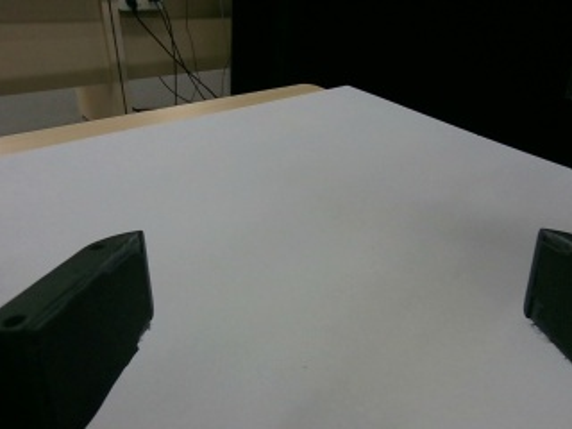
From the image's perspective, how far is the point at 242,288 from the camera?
0.881 feet

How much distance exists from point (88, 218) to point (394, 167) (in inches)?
12.46

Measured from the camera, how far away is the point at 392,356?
0.759 feet

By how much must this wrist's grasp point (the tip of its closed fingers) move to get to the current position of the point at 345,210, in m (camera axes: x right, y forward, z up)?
(0.040, 0.249, 0.012)

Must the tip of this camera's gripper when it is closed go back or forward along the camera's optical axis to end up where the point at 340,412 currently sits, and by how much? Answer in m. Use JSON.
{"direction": "forward", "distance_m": 0.088}

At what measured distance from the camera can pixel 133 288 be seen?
0.276 feet

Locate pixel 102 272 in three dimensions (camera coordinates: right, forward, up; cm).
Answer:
(-3.4, 7.4, -1.1)

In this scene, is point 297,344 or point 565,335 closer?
point 565,335

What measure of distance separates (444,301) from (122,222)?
0.836 ft

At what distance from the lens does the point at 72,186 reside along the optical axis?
353 millimetres

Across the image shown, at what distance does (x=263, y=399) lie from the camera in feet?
0.669

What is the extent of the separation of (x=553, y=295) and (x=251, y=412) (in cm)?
16.7

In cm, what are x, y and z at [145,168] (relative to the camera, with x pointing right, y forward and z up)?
(-13.8, 39.0, 4.5)

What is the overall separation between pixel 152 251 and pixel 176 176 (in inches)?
4.43

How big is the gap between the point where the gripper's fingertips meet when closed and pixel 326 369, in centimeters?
13.6

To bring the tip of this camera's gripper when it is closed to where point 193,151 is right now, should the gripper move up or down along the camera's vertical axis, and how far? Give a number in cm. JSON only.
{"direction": "up", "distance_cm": 7.7}

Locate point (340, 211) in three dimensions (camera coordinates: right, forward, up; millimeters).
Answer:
(51, 359, 2)

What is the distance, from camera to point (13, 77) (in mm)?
1387

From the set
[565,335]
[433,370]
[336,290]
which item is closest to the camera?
[565,335]

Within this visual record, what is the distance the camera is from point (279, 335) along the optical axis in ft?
0.784

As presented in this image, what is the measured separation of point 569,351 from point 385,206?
1.005ft

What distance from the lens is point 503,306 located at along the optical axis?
0.273 m

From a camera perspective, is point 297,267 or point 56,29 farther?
point 56,29

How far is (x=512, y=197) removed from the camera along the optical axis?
407 millimetres

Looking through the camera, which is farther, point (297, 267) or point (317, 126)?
point (317, 126)

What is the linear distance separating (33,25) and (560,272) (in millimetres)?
1683

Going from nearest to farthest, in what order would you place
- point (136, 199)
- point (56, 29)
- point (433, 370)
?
point (433, 370), point (136, 199), point (56, 29)
